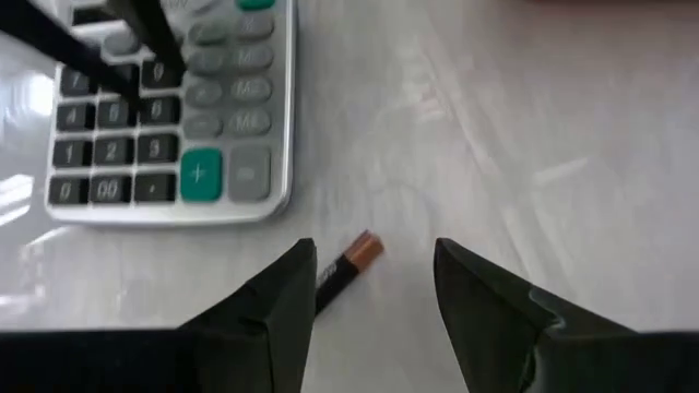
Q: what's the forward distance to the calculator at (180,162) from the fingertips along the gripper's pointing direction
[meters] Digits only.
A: 0.051
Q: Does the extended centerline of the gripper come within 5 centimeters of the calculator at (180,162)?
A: No.
